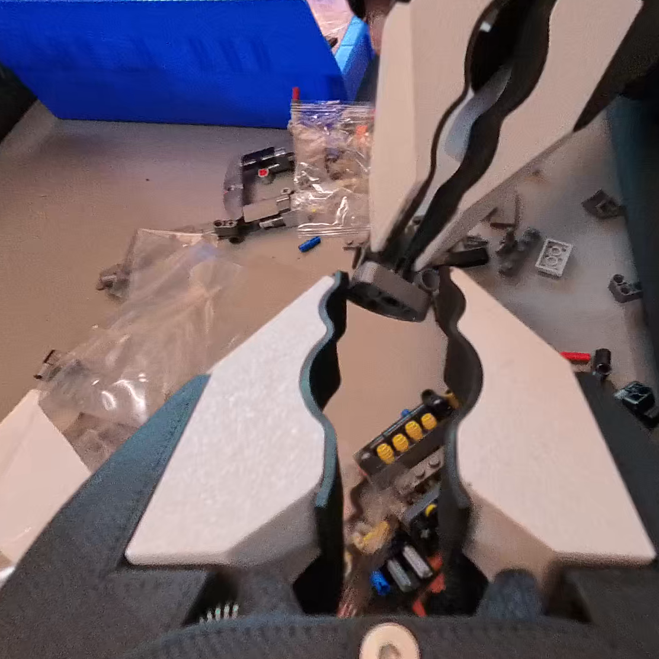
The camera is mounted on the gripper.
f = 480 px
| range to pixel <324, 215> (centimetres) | 32.4 |
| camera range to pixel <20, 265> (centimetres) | 36.9 |
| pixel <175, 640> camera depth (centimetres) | 5.3 |
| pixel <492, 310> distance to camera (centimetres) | 10.8 |
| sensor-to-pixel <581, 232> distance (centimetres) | 28.0 |
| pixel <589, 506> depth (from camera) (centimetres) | 6.4 |
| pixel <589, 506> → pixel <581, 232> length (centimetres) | 26.4 |
